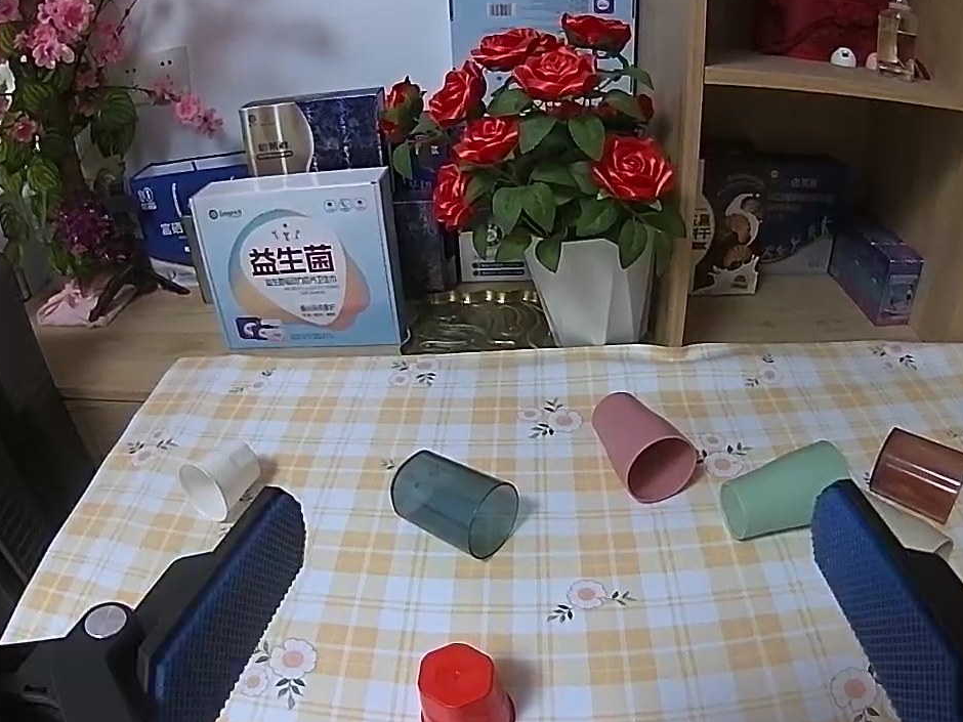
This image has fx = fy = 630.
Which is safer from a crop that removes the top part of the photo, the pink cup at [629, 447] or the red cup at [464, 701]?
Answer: The red cup.
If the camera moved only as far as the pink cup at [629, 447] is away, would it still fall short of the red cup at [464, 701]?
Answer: No.
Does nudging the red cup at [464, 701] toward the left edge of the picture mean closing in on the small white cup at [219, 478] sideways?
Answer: Yes.
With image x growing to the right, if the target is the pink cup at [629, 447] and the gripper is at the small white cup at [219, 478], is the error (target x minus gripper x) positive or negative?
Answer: Positive.
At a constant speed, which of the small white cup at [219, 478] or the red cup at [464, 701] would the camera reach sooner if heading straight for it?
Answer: The red cup.
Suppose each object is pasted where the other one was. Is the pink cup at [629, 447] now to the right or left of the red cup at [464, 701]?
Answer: Left.
